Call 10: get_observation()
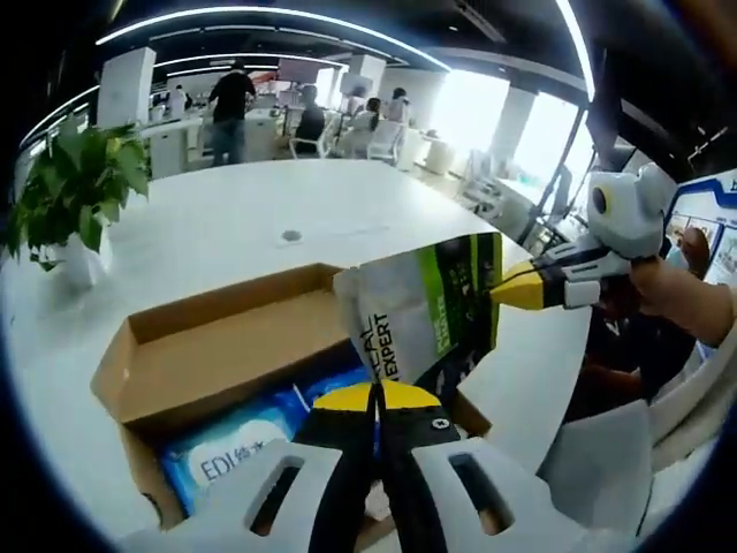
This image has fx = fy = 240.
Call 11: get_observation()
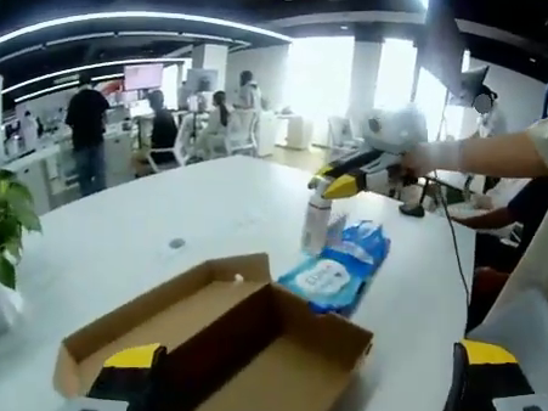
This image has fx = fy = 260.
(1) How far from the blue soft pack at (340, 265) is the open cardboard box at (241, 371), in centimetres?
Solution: Around 26.5 cm.
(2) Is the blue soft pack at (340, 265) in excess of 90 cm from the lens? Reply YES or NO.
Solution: NO.
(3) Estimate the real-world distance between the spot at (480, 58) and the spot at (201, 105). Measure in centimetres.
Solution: Around 486.8 cm.
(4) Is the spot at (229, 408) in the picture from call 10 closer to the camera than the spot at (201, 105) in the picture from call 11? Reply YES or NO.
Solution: YES.
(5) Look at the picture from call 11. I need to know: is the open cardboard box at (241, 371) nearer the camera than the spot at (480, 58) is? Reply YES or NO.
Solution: YES.
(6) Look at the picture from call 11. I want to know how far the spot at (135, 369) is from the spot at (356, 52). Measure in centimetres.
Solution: Around 568.9 cm.
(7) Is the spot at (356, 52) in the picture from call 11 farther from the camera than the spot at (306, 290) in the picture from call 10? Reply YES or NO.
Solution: YES.
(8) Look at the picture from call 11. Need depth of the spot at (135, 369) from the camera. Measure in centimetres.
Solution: Around 7.3 cm.
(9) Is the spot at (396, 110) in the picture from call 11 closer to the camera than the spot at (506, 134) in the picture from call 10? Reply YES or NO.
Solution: YES.
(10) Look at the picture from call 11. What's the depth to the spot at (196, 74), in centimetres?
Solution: Around 331.1 cm.
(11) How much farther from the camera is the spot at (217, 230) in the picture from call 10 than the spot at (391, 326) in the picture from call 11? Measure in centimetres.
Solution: 8.3 cm.
